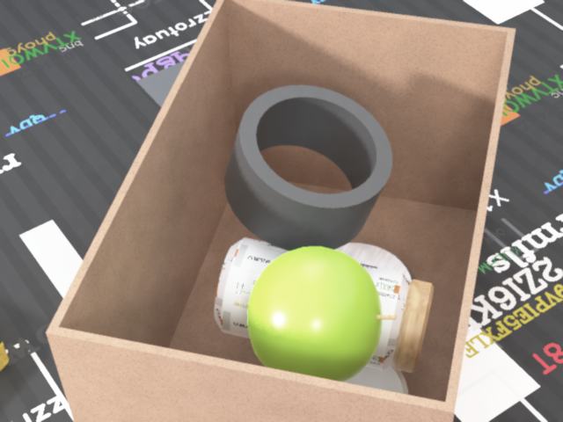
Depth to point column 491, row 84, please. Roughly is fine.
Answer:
70 cm.
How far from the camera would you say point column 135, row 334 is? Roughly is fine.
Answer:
62 cm.
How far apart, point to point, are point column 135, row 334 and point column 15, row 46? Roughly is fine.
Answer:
43 cm.
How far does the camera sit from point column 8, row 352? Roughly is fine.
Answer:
70 cm.
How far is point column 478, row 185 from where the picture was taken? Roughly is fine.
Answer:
76 cm.
